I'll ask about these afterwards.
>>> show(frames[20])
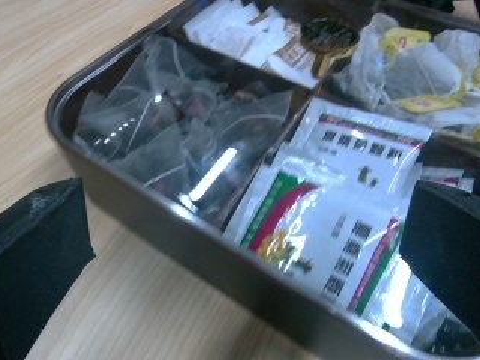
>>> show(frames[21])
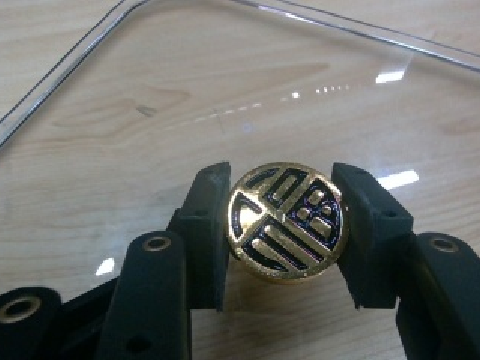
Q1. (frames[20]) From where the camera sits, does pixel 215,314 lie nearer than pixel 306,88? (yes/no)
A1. yes

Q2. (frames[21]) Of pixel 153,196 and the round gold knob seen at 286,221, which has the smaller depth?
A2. round gold knob seen at 286,221

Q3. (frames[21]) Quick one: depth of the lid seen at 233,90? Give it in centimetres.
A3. 15.9

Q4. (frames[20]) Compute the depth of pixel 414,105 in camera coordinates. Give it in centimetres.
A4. 20.5

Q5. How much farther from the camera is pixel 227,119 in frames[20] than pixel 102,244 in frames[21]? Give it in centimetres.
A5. 8.6

